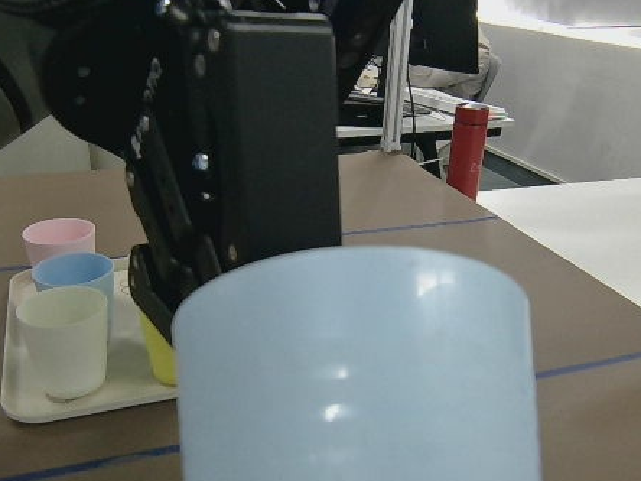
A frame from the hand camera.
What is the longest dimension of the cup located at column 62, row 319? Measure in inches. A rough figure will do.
4
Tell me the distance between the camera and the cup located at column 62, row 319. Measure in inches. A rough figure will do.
24
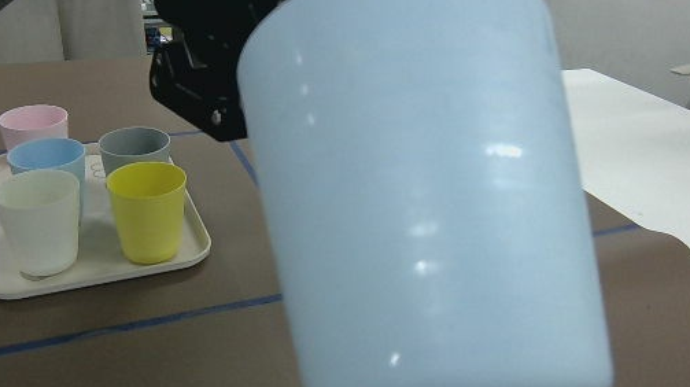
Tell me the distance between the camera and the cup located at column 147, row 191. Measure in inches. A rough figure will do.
26
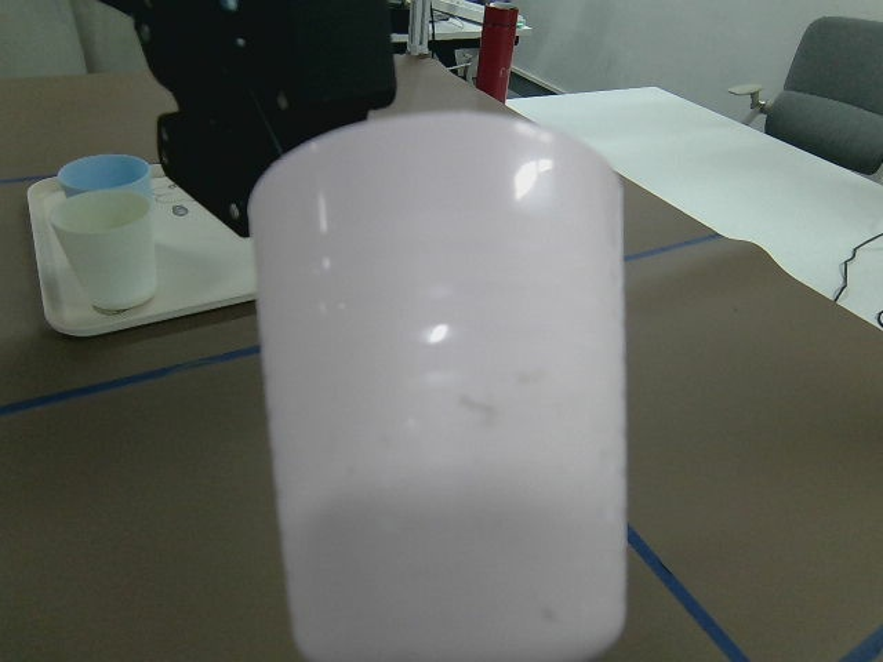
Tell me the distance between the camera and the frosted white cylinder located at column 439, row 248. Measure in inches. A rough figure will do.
4
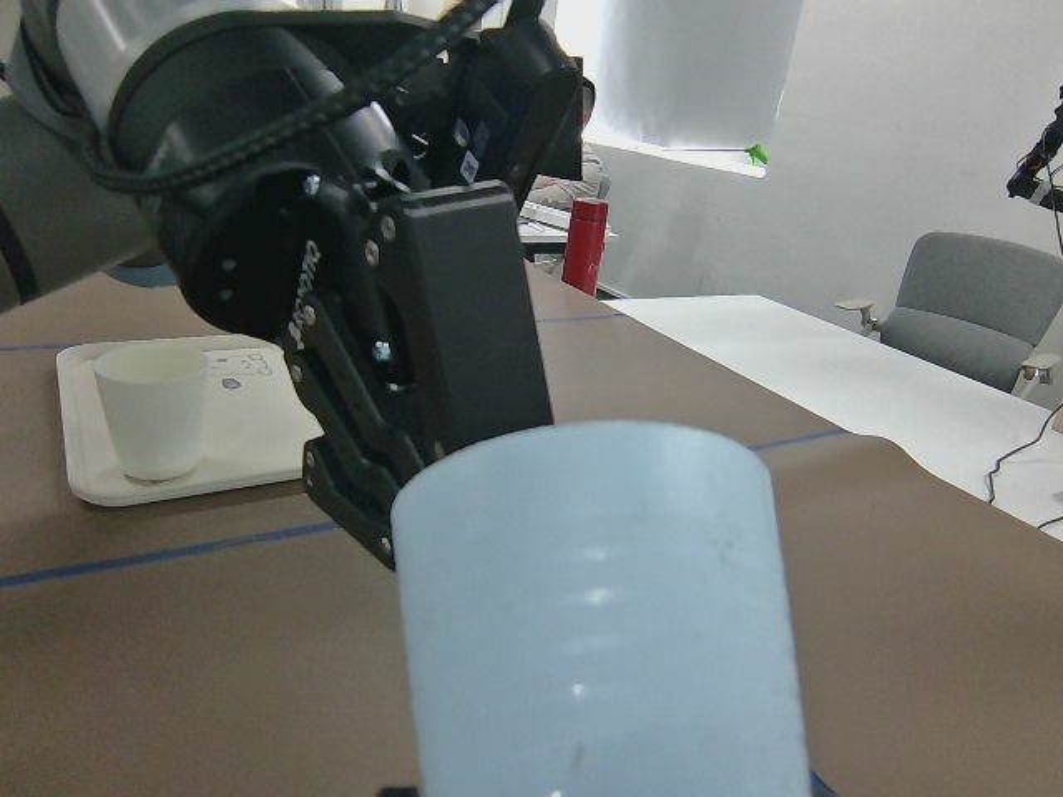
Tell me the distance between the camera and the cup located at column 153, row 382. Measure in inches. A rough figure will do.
21
